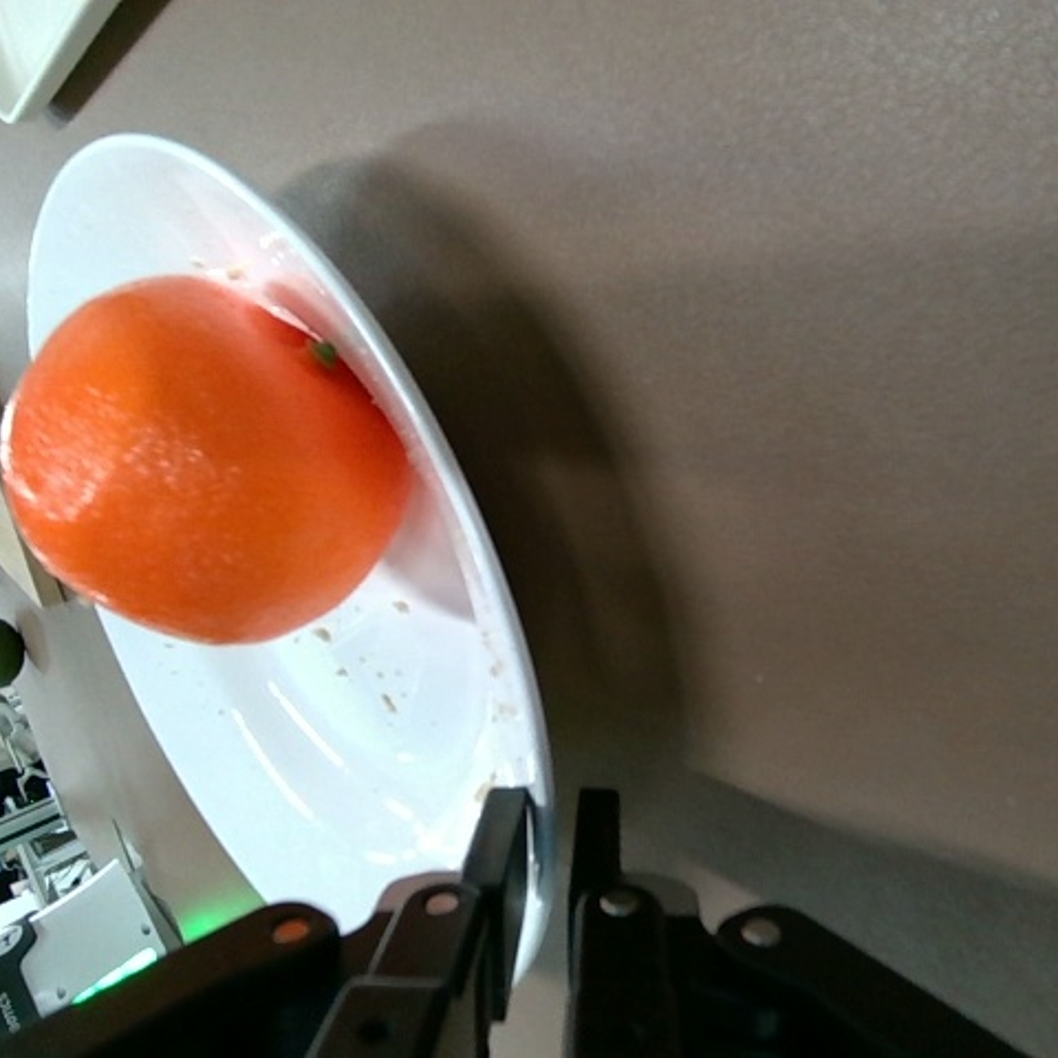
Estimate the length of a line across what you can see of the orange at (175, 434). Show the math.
Physical size ≈ 7.3 cm
Opposite edges: (84, 305), (308, 622)
Size in pixels = √((308 − 84)² + (622 − 305)²) = 388 px
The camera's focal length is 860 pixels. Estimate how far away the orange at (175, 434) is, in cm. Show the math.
Distance = focal length × physical size ÷ size in pixels = 860 × 7.3 ÷ 388 = 16.2 cm
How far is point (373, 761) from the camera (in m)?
0.246
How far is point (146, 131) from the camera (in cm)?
25.9
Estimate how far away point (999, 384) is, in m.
0.098
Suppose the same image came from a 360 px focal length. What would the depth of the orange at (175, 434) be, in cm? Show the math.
Distance = focal length × physical size ÷ size in pixels = 360 × 7.3 ÷ 388 = 6.8 cm
